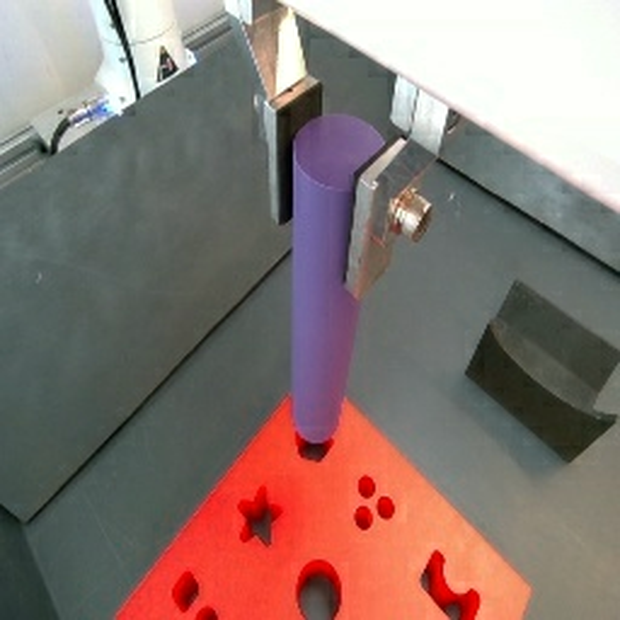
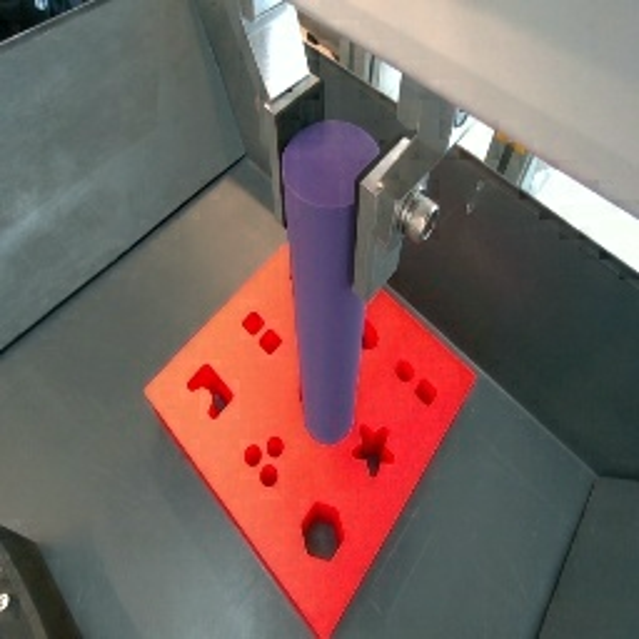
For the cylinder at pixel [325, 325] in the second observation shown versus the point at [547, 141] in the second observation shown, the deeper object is the cylinder at pixel [325, 325] in the second observation shown.
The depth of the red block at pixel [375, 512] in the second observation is 32 cm.
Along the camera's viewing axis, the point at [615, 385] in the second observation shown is 34 cm out.
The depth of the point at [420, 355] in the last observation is 39 cm.
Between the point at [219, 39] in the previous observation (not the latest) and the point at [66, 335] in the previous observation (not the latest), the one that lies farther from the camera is the point at [219, 39] in the previous observation (not the latest).
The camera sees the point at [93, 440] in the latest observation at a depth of 40 cm.
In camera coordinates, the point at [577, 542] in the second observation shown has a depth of 36 cm.
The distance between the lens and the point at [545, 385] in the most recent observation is 39 cm.
